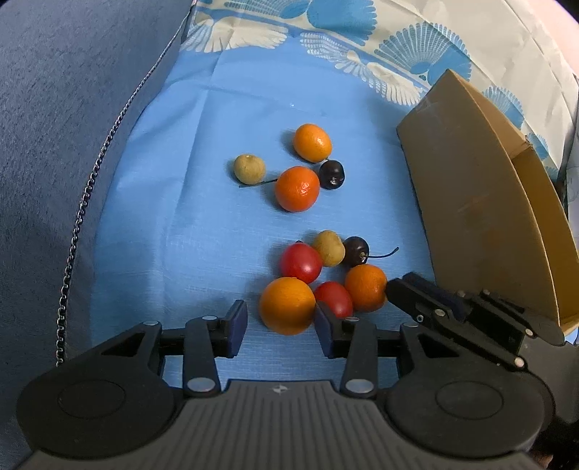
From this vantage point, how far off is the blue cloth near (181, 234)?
Looks like 190 millimetres.
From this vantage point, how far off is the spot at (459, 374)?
Looks like 56 millimetres.
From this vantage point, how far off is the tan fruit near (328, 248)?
Looks like 206 millimetres.
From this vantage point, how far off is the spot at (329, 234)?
Looks like 211 millimetres.
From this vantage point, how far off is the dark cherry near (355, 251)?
Looks like 215 millimetres.
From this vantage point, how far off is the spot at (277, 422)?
Looks like 48 millimetres.
